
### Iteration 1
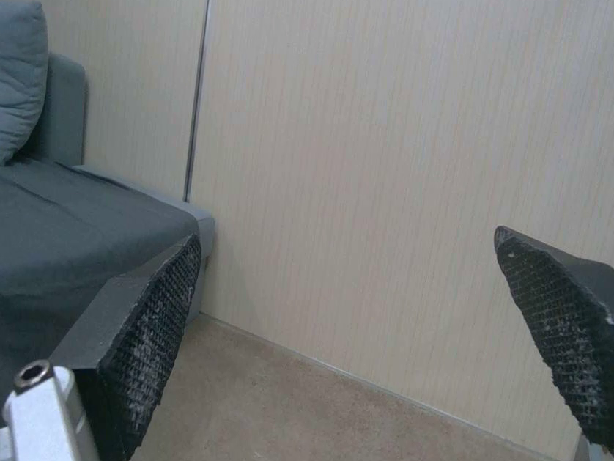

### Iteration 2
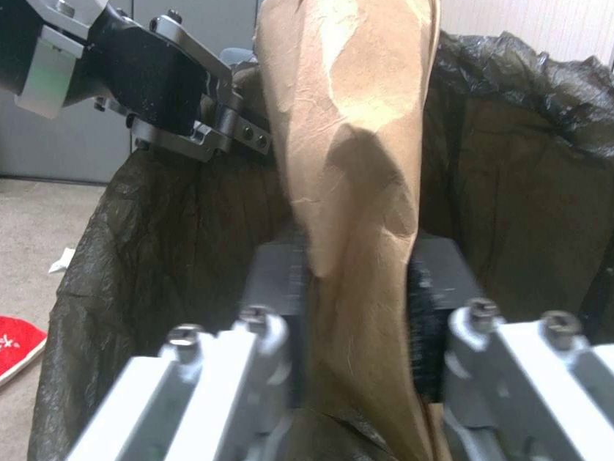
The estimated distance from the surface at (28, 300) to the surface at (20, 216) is 43.9 cm.
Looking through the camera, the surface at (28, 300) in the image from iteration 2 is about 72.2 cm away.
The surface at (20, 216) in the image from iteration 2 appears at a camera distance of 104.3 cm.
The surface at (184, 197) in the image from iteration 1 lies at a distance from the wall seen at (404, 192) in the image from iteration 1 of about 71.8 cm.
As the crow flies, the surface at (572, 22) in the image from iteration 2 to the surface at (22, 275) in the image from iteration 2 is 141.0 cm.
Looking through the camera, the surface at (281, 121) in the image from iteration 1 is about 107.3 cm away.
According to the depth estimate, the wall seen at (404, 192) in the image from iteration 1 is 97.9 cm from the camera.
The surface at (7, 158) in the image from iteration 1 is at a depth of 103.9 cm.
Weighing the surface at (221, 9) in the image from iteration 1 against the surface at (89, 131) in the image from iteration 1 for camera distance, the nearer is the surface at (221, 9) in the image from iteration 1.
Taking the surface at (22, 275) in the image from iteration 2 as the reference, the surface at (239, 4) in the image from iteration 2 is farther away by 83.2 cm.
